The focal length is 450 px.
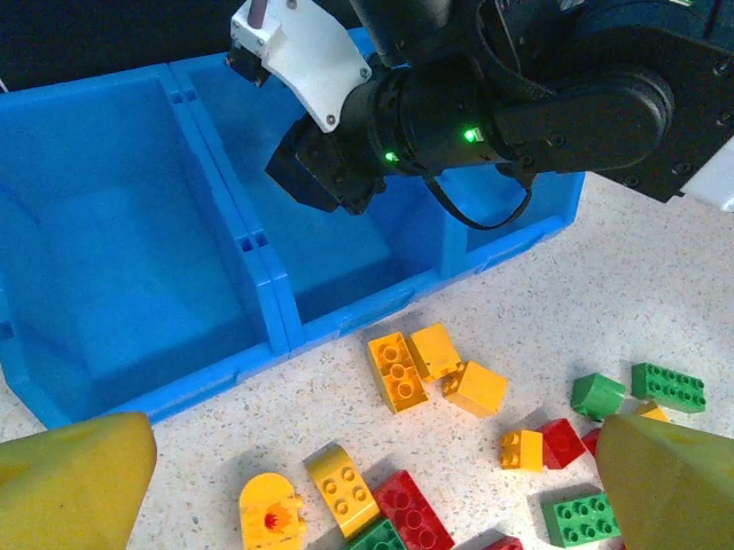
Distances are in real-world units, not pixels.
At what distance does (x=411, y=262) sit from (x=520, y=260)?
139 millimetres

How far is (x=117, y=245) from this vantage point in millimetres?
389

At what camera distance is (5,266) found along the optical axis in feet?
0.920

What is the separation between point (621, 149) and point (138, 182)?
0.404 m

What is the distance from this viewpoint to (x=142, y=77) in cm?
33.4

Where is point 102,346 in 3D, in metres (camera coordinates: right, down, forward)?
(-0.211, 0.058, 0.353)

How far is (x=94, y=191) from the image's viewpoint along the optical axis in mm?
404

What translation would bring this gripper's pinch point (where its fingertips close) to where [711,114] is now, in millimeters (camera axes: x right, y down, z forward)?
(113, -87, 53)

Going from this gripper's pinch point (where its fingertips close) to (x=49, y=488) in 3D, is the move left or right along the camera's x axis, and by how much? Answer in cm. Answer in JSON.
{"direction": "left", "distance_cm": 4.8}

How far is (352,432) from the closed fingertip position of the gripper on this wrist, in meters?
0.293

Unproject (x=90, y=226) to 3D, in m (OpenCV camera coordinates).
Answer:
(-0.245, -0.042, 0.391)

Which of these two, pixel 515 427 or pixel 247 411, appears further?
pixel 515 427

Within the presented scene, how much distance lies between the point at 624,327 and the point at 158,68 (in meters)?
0.500

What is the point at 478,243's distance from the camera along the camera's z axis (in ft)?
1.542

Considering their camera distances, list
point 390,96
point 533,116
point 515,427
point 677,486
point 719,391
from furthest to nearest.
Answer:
point 719,391, point 515,427, point 390,96, point 533,116, point 677,486

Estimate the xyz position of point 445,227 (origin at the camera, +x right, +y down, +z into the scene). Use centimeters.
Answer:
(6.1, -3.6, 34.6)

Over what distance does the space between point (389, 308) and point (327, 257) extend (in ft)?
0.289

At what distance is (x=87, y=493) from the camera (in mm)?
74

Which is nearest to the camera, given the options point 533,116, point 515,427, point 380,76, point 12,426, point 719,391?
point 533,116

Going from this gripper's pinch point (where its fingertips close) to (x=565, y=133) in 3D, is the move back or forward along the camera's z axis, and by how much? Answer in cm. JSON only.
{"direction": "forward", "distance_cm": 6.9}

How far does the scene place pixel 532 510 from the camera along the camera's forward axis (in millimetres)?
372

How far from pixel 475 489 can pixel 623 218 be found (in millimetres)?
368

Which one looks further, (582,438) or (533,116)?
(582,438)

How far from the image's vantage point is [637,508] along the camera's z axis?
80 mm

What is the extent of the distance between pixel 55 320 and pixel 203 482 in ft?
0.540

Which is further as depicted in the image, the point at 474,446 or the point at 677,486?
the point at 474,446

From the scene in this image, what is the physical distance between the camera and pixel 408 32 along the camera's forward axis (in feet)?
0.604
